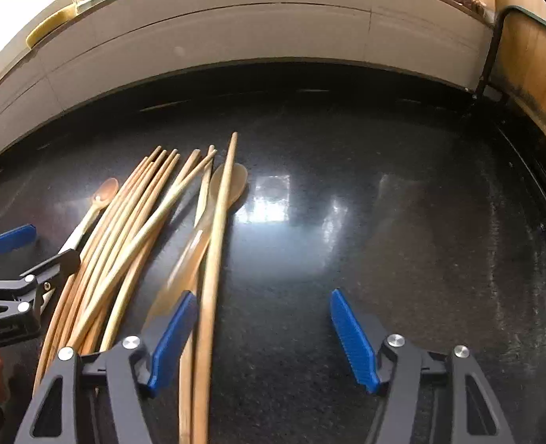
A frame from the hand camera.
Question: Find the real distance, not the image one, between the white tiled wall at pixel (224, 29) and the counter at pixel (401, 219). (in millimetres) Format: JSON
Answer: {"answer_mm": 265}

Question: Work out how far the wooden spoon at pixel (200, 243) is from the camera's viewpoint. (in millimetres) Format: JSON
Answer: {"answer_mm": 139}

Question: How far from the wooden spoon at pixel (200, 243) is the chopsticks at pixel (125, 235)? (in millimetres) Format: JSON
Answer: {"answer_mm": 62}

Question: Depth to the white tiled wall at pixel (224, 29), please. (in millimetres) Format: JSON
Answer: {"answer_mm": 206}

